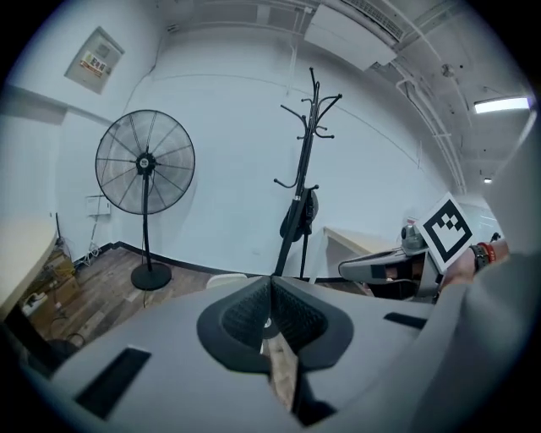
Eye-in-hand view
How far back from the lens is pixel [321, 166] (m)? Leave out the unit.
1.31

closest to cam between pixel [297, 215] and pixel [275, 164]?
pixel [297, 215]

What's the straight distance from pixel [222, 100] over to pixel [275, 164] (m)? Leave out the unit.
0.89

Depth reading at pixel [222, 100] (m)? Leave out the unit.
1.02

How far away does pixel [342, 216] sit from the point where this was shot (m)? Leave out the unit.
1.46

